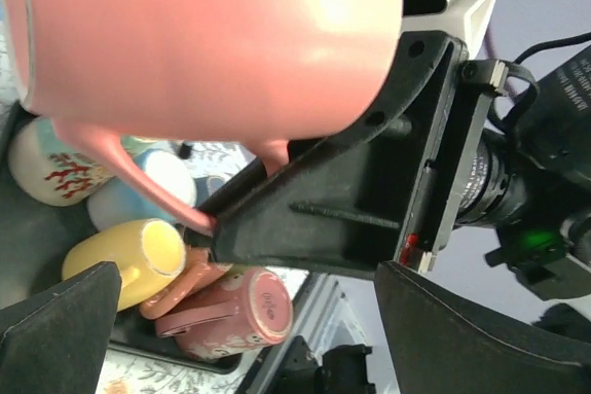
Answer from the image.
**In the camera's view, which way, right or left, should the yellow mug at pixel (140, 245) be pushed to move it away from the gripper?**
left

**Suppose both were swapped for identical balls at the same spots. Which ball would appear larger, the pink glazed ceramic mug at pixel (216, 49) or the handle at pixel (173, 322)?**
the pink glazed ceramic mug

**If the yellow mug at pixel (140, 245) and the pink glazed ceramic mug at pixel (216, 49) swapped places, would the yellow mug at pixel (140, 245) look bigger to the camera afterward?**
yes

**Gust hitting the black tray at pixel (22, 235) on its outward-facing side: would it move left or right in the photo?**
right

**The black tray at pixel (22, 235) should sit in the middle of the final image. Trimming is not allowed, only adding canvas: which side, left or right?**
left

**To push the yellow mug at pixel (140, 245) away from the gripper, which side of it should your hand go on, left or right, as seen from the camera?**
right

